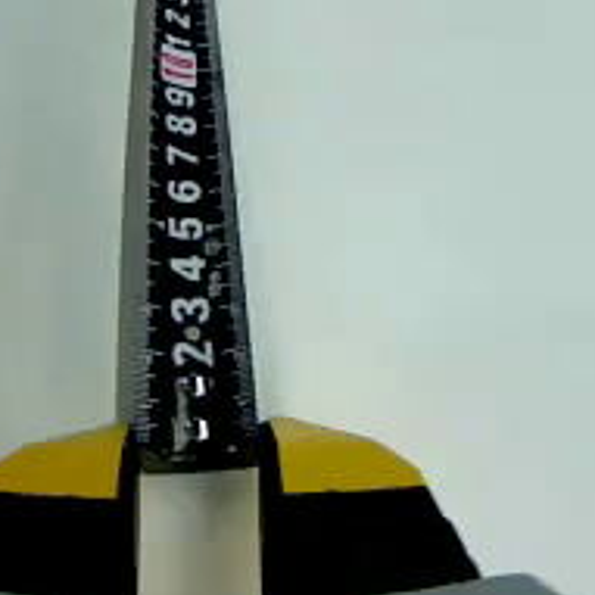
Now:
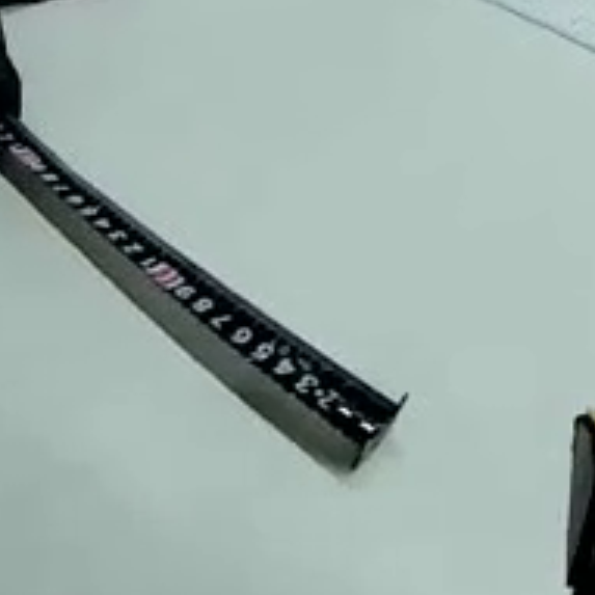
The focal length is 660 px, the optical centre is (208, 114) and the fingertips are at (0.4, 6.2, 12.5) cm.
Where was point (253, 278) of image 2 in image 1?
[269, 128]
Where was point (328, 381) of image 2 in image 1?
[215, 328]
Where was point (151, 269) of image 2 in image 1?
[170, 50]
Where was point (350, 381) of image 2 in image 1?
[234, 347]
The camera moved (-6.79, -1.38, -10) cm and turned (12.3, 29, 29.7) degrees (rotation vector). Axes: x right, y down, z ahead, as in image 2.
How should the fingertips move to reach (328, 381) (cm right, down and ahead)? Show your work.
Match in image 1: (215, 328)
Lens distortion: large, but it mostly cancels out here
With the camera's turn undone = (215, 328) rotated by (-12.3, -29, -29.7) degrees = (28, 579)
Parallax in x = 28 - 328 = -300 px
Pixels from centre = 28 - 208 = -180 px
Depth = (focal length × move right - pixels from centre × move ahead) / parallax = (660 × (-6.79) - (-180) × (-10)) / (-300) = (-4481.4 - 1800) / (-300) = -6281.4 / (-300) = 20.9 cm
Right of the camera ≈ 4.1 cm
Down from the camera ≈ 9.1 cm
Offset = (right, down, depth) - fingertips = (4.1, 9.1, 20.9) - (0.4, 6.2, 12.5) = (3.7, 2.9, 8.4) cm
Between the fingers? no
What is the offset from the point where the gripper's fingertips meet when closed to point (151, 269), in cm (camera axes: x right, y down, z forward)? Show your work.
Match in image 1: (170, 50)
Lens distortion: small
With the camera's turn undone = (170, 50) rotated by (-12.3, -29, -29.7) degrees = (-188, 321)
Parallax in x = -188 - 151 = -339 px
Pixels from centre = -188 - 208 = -396 px
Depth = (focal length × move right - pixels from centre × move ahead) / parallax = (660 × (-6.79) - (-396) × (-10)) / (-339) = (-4481.4 - 3960) / (-339) = -8441.4 / (-339) = 24.9 cm
Right of the camera ≈ -2.2 cm
Down from the camera ≈ 6.0 cm
Offset = (right, down, depth) - fingertips = (-2.2, 6.0, 24.9) - (0.4, 6.2, 12.5) = (-2.6, -0.2, 12.4) cm
Between the fingers? no
